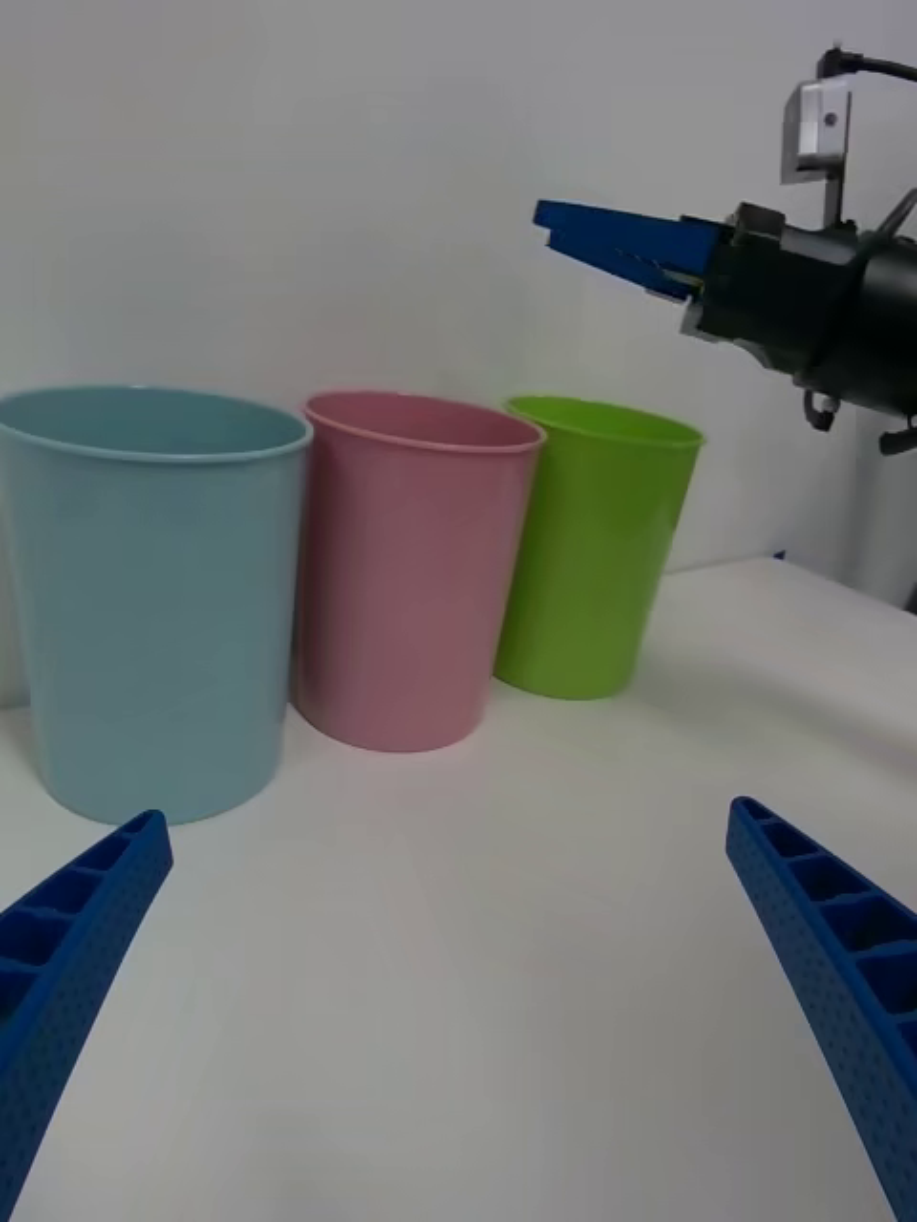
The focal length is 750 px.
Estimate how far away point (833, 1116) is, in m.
0.316
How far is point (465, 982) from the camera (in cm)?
35.0
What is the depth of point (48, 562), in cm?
35.8
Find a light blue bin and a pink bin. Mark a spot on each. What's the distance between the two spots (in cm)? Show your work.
Light blue bin: at (153, 579), depth ~ 36.4 cm
Pink bin: at (411, 537), depth ~ 44.7 cm
Gap in the image plane ~ 12.4 cm
Depth gap = 44.7 - 36.4 = 8.3 cm
Total distance = sqrt(gap in the image plane**2 + depth gap**2) = sqrt(12.4**2 + 8.3**2) = 14.9 cm
